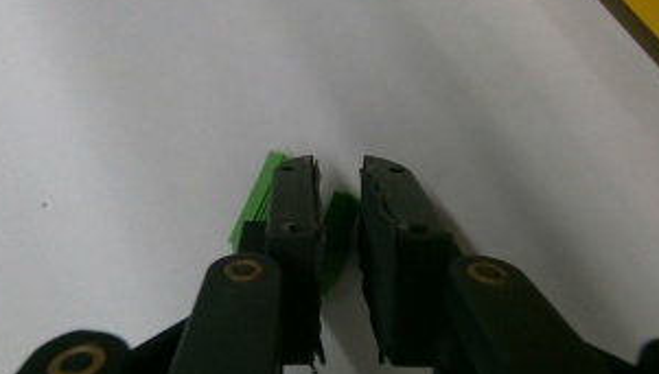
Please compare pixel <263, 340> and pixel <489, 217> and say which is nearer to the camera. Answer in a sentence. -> Pixel <263, 340> is the nearer one.
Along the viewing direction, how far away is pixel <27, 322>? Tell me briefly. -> 10.5 centimeters from the camera.
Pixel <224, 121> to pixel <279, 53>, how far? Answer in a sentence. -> That's roughly 2.4 centimeters.
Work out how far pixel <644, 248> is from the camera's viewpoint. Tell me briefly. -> 11.4 centimeters, roughly.
